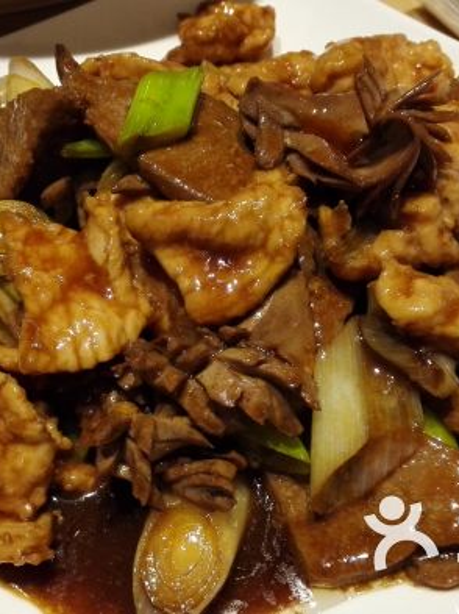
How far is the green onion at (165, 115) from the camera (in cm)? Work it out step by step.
Opposite edges: (200, 67), (120, 152)
True span ≈ 4.3 cm
Apparent span = √((200 − 120)² + (152 − 67)²) = 117 px
Focal length ≈ 810 px
Depth = focal length × true span / apparent span = 810 × 4.3 / 117 = 29.8 cm
